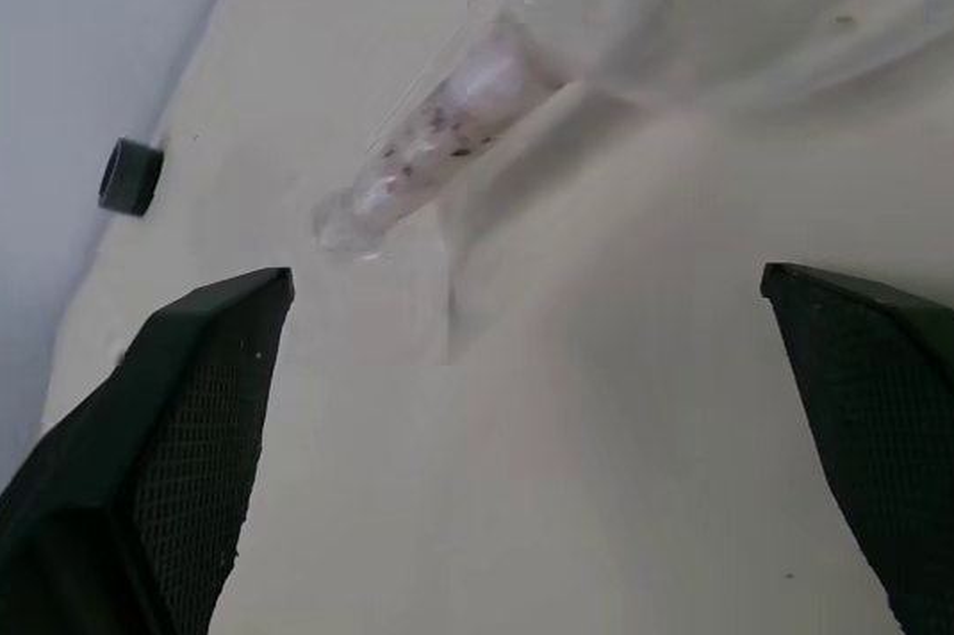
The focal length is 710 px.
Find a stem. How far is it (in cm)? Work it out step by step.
Pixel: (434, 136)
Edges: (405, 118), (458, 171)
Apparent span = √((458 − 405)² + (171 − 118)²) = 75 px
True span ≈ 1.6 cm
Distance from the camera = focal length × true span ÷ apparent span = 710 × 1.6 ÷ 75 = 15.1 cm
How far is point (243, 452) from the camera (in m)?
0.08
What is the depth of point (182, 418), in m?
0.07
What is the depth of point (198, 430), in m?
0.07
